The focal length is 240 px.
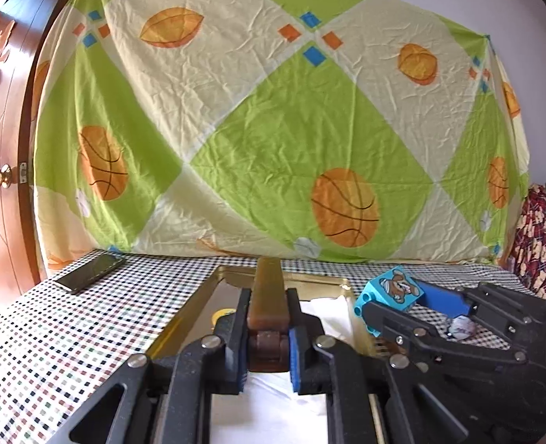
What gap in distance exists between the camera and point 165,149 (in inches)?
16.73

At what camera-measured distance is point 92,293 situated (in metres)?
0.298

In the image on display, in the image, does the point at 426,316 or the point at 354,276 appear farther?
the point at 354,276

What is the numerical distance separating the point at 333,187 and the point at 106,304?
1.466 feet

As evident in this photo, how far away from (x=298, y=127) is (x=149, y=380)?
437 millimetres

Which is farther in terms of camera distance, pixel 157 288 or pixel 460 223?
pixel 460 223

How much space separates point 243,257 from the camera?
50.7 cm

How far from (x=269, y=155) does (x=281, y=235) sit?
0.161 metres

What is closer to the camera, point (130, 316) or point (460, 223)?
point (130, 316)

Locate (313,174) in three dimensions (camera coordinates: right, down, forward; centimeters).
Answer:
(7.6, -8.9, 44.5)

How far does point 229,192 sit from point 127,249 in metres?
0.254

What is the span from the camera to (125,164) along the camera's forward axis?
41.2cm

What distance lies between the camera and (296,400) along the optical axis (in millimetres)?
169

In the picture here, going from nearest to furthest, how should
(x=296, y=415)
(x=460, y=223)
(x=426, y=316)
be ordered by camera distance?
(x=296, y=415) < (x=426, y=316) < (x=460, y=223)

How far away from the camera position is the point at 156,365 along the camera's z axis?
0.065m

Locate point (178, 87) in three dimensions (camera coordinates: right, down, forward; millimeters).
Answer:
(-178, -259, 381)

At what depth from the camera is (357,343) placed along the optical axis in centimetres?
23.3

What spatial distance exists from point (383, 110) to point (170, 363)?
53.0 centimetres

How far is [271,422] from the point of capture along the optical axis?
0.145m

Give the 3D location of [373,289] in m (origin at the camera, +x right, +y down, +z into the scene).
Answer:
(0.067, 0.044, 0.145)

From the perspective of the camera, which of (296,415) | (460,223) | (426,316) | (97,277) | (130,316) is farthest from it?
(460,223)

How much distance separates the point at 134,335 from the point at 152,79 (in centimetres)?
44.5

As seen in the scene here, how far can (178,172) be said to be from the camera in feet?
1.450
